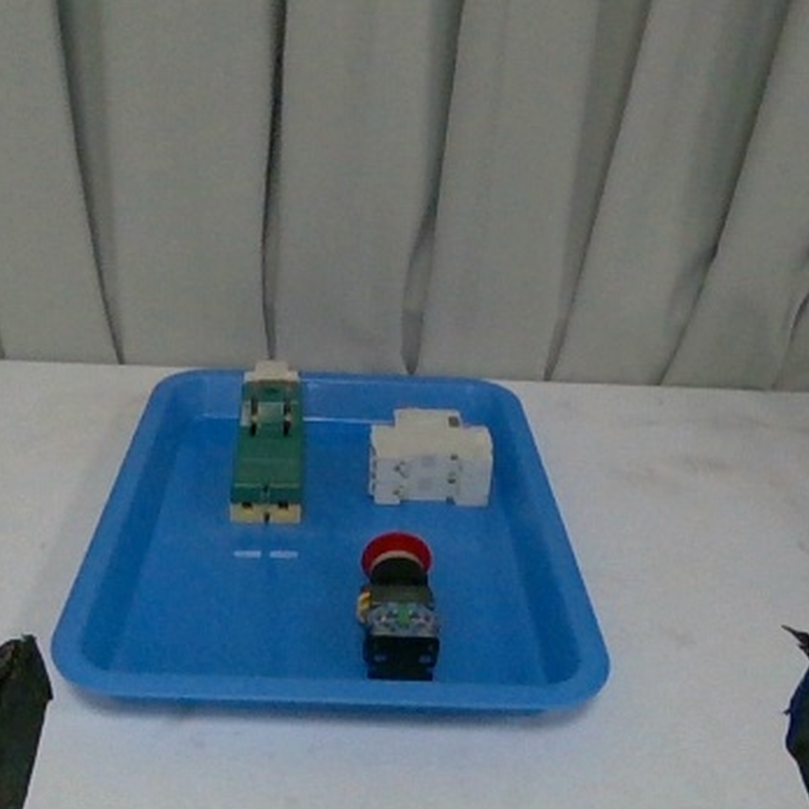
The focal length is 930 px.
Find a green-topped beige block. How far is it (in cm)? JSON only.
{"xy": [268, 463], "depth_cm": 57.7}
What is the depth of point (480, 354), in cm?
74.0
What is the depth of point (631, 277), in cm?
69.3
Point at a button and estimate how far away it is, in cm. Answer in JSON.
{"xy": [396, 605], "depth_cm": 45.8}
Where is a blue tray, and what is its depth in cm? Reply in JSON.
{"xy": [187, 624], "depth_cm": 49.2}
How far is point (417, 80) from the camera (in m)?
0.608
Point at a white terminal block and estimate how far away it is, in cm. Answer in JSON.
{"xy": [424, 459], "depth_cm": 57.7}
